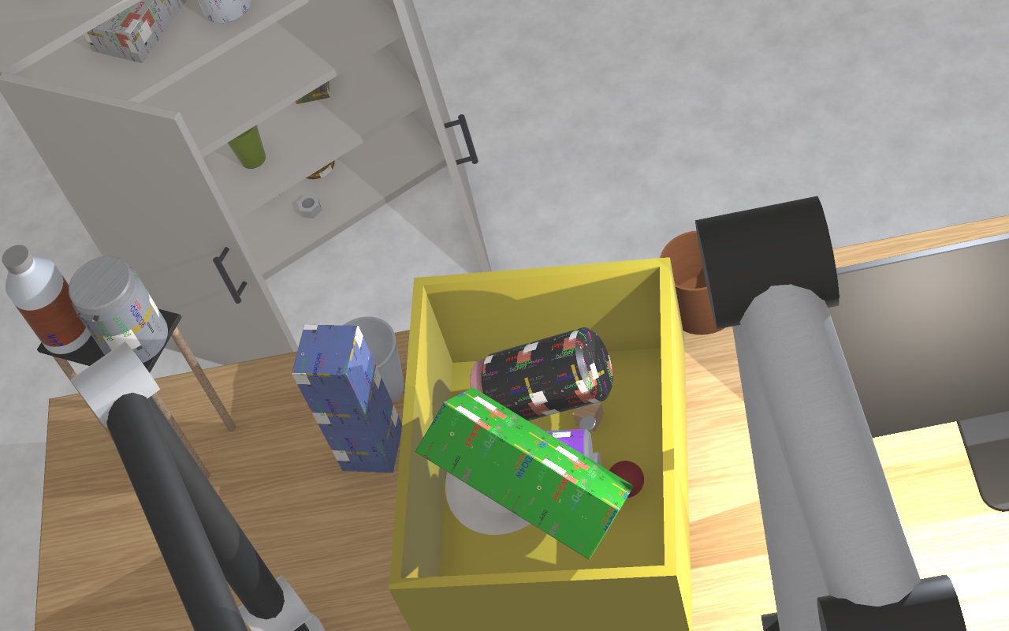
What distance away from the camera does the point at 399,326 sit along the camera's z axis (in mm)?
3101

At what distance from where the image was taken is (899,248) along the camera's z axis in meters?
2.15

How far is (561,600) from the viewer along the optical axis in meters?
1.82

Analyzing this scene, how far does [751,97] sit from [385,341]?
1341 millimetres

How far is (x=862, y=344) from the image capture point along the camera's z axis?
5.796 ft

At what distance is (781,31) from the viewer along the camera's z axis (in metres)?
3.33

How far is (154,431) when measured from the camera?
5.262ft

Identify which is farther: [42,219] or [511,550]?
[42,219]

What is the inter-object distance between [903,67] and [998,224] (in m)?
1.15

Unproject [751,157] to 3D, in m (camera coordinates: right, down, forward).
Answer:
(0.449, -0.287, 3.171)

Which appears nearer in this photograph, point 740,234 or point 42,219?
point 740,234

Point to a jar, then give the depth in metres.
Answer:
(117, 308), 1.868 metres

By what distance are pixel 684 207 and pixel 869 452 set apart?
187.1 centimetres

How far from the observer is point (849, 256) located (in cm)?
215.5

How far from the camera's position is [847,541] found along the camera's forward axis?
1.26 meters

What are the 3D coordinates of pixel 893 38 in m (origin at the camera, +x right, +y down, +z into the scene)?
(0.728, -0.519, 3.270)

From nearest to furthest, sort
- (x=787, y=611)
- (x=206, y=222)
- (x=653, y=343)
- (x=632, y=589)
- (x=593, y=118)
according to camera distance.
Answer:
(x=787, y=611) → (x=632, y=589) → (x=653, y=343) → (x=206, y=222) → (x=593, y=118)

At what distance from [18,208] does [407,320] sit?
879 millimetres
